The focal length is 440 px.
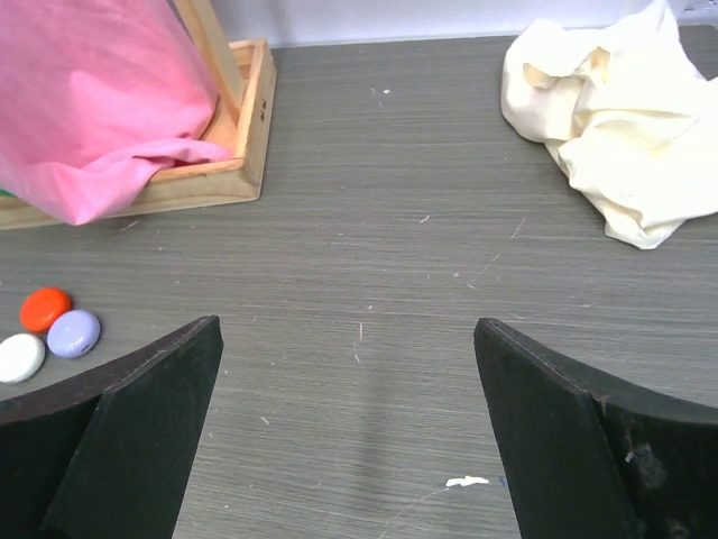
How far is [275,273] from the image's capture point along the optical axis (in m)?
0.449

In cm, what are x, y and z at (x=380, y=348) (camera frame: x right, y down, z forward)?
(2.5, 6.6, 39.3)

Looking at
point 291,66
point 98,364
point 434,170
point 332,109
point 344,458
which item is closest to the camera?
point 344,458

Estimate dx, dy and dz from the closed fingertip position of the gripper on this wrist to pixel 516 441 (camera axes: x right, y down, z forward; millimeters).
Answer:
(44, 25, -38)

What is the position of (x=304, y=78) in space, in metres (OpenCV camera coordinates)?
(-0.066, -0.268, 0.600)

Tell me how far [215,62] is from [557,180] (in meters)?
0.373

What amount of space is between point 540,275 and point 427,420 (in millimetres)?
169

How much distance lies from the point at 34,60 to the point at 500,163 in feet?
1.598

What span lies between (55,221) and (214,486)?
38.6 cm

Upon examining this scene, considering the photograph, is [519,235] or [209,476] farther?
[519,235]

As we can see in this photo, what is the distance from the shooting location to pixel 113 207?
0.460 metres

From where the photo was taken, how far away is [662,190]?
38.3 centimetres

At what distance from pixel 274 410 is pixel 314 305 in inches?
4.04

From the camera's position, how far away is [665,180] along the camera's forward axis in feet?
1.259

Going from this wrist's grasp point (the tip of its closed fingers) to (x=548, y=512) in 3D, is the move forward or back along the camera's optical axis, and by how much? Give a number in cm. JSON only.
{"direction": "back", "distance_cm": 5.5}

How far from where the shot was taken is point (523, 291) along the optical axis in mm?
400

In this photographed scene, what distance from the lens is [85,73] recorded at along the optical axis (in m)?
0.470

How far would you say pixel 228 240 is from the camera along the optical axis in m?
0.480

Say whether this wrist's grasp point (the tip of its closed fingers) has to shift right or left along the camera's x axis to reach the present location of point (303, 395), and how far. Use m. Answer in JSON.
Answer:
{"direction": "left", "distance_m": 0.041}

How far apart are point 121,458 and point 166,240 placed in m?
0.444

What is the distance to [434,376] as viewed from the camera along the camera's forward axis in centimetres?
37.4

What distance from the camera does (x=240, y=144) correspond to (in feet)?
1.554

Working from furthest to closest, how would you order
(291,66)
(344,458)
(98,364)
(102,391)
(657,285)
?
(291,66), (98,364), (657,285), (344,458), (102,391)

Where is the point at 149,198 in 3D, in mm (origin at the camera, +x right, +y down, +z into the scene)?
(-229, -86, 494)

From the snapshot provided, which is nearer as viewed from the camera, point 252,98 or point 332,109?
point 252,98

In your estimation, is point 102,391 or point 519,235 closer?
point 102,391

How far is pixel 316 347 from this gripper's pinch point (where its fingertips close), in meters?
0.260
